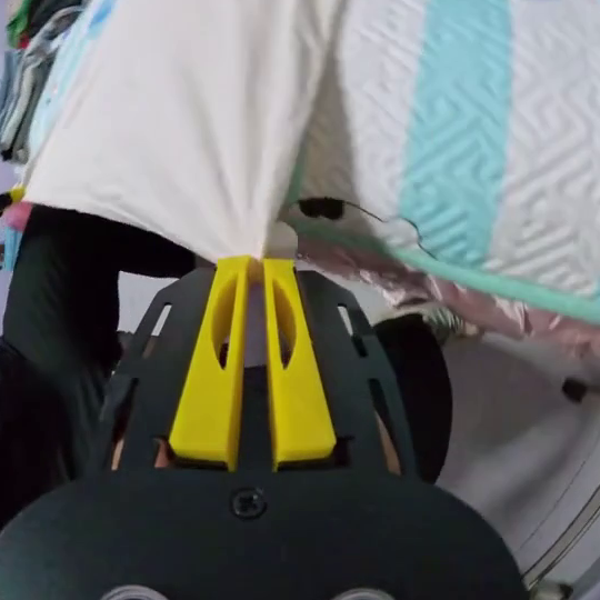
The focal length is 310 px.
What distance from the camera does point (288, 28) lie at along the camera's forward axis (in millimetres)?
200

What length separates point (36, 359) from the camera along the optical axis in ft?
1.28

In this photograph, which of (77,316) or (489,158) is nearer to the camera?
(489,158)

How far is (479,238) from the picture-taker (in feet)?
0.63

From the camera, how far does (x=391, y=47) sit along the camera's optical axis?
182mm

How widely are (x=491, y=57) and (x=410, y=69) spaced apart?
0.06 metres

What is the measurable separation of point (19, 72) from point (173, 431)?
3.678ft

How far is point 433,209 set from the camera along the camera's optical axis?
199 millimetres

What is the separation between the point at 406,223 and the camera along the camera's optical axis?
0.705 ft

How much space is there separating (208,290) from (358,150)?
171 millimetres

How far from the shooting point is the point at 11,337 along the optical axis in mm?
410

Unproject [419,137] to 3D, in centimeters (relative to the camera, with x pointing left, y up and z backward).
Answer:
(-8.4, 10.6, -18.7)

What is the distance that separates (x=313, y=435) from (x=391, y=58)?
9.63 inches

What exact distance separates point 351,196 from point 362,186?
1.2 cm

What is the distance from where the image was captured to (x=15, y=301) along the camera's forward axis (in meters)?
0.43

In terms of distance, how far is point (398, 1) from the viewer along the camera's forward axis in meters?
0.17

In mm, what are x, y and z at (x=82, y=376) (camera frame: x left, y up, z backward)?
(320, -123, -392)

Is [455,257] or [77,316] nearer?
[455,257]

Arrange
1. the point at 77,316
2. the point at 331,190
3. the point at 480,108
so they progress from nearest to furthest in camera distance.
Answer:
the point at 480,108 → the point at 331,190 → the point at 77,316

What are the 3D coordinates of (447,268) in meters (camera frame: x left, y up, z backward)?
(-0.108, 0.021, -0.218)

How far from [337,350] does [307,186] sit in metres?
0.19

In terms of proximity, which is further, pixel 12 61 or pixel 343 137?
pixel 12 61

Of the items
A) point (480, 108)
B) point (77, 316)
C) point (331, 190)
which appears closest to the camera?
point (480, 108)
